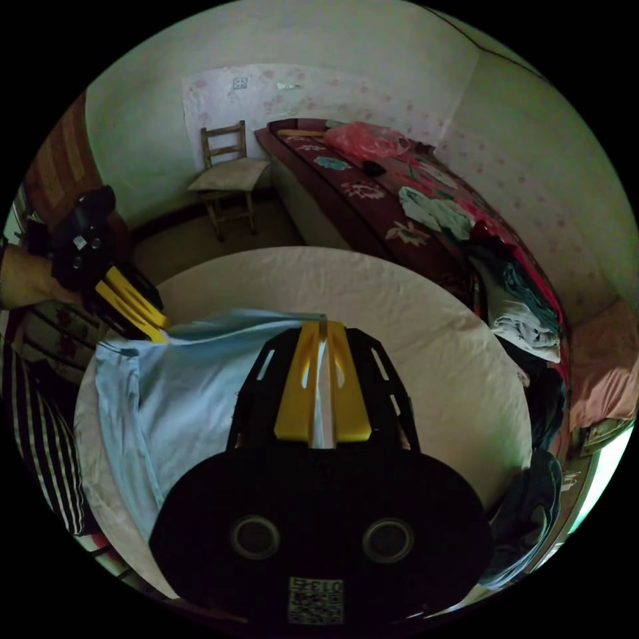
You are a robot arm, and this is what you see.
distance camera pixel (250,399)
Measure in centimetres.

Its depth is about 7.1cm.

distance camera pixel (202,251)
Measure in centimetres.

Its depth is about 120.3cm.

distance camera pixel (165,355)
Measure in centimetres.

Its depth is about 22.0cm.

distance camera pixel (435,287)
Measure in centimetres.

Its depth is about 36.5cm.

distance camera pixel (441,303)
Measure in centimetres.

Its depth is about 34.8cm.

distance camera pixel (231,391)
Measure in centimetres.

Its depth is about 21.7cm.

